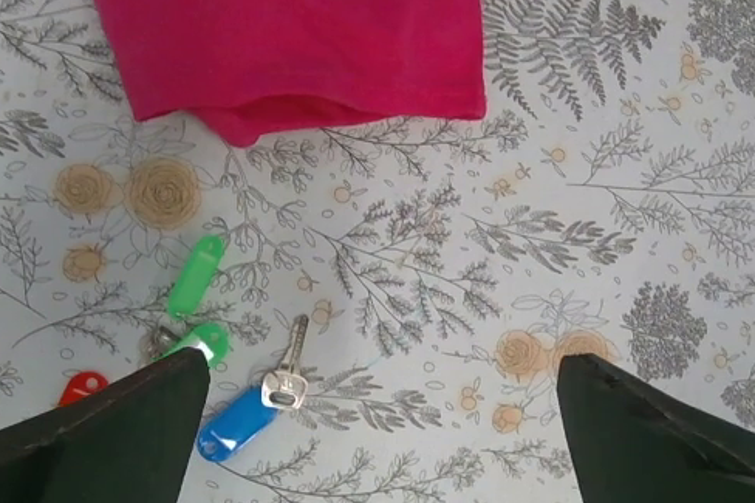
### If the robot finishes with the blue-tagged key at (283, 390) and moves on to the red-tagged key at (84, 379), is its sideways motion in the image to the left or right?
left

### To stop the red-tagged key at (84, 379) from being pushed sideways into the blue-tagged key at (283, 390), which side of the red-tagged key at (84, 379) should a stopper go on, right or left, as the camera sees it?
right

